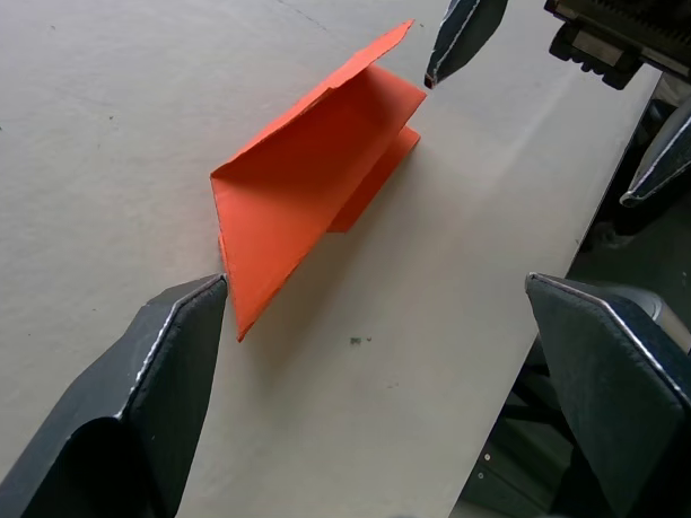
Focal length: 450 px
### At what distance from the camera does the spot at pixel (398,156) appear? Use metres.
0.206 m

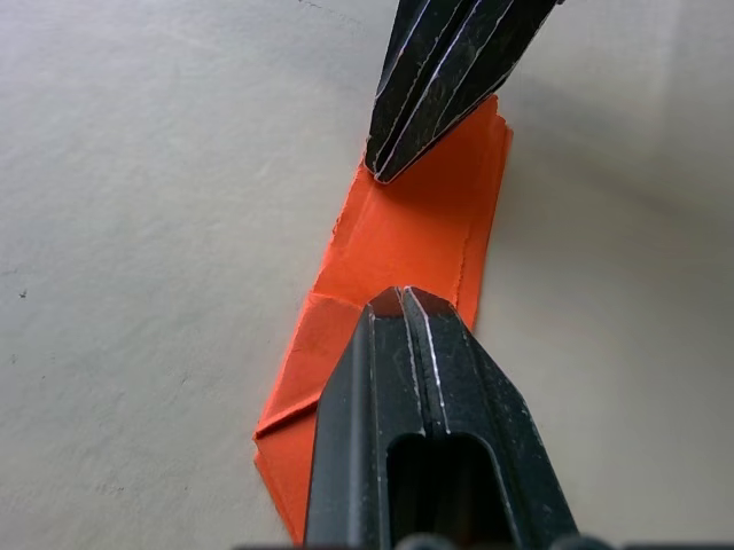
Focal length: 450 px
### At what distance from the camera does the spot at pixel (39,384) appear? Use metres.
0.091 m

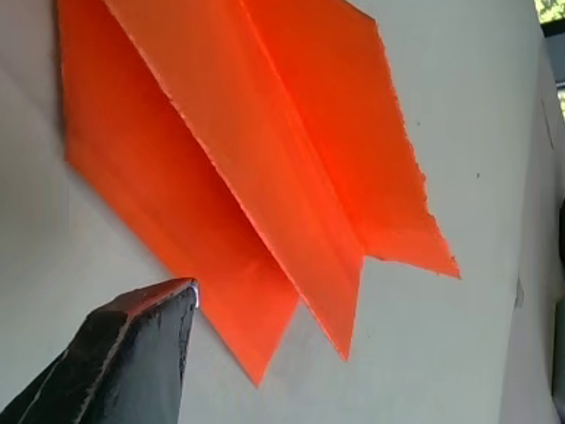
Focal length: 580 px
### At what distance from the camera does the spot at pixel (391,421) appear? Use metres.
0.212 m

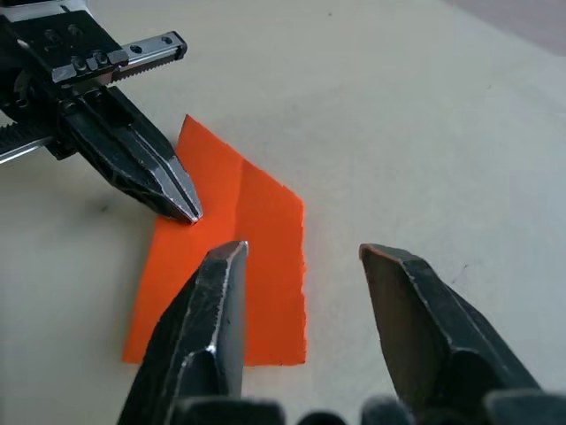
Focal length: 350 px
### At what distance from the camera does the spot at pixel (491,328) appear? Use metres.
0.063 m

